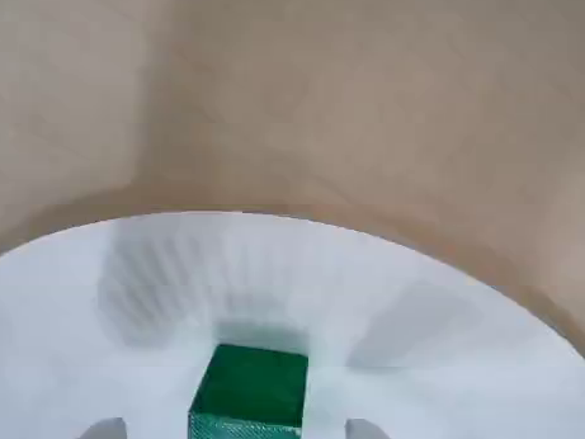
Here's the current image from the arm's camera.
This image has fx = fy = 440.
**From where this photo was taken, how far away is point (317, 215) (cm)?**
9.8 cm.

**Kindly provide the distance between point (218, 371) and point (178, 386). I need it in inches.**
1.0 in.

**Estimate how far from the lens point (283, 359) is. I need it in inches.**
4.1 in.

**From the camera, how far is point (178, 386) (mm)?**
114 mm.

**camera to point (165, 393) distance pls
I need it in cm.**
11.5 cm.

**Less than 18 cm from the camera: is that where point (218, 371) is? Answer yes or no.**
Yes.

